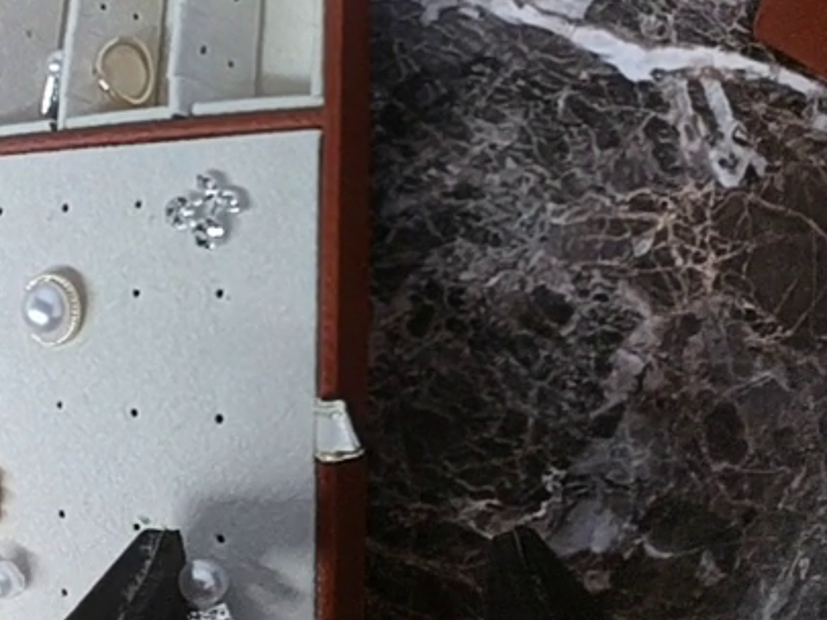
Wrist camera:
What distance separates the cream-lined tray at (197,406) from the camera?
A. 1.3 in
B. 2.7 in
C. 1.9 in
D. 3.9 in
-> D
am i left of the cream-lined tray at (197,406)
A. Yes
B. No
-> B
What vertical jog, in the gripper's frame, puts the fingertips in line with the cream-lined tray at (197,406)?
-> 0.7 in up
